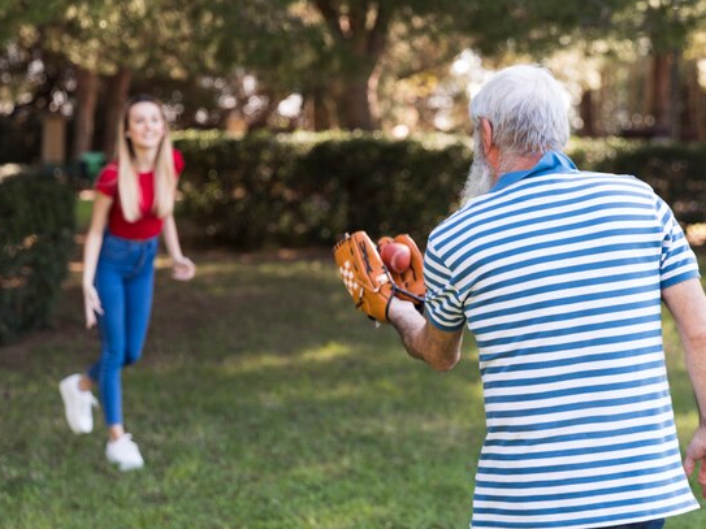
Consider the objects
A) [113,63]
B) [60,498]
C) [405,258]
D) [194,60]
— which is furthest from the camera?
[113,63]

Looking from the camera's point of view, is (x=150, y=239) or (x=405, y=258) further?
(x=150, y=239)

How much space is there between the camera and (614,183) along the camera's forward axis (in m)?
2.56

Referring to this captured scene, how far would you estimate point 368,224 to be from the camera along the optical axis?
1502cm

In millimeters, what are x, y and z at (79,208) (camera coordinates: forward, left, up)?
(22259, 5373, 1100)

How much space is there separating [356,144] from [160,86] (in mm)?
20662

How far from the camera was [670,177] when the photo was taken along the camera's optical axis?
50.7 ft

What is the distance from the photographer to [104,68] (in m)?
19.7

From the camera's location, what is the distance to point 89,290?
18.0 ft

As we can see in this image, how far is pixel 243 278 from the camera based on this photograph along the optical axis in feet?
41.8

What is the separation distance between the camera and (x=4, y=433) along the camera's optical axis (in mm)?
6499

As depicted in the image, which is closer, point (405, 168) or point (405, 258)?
point (405, 258)

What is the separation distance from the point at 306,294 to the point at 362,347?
8.78 ft

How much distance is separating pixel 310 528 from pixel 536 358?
8.76 feet

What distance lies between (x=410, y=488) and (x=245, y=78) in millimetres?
27156

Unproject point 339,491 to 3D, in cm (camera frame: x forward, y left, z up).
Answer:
(542, 6, -110)

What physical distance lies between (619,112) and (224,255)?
3614 cm

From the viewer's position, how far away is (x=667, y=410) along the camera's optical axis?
258cm

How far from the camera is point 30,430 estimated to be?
258 inches

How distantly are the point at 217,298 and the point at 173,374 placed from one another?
11.2 ft

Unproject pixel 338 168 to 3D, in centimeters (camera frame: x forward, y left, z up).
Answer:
(1478, 19, 126)

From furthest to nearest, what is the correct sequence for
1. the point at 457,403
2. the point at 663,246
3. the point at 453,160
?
the point at 453,160 > the point at 457,403 > the point at 663,246

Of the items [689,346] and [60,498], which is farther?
[60,498]
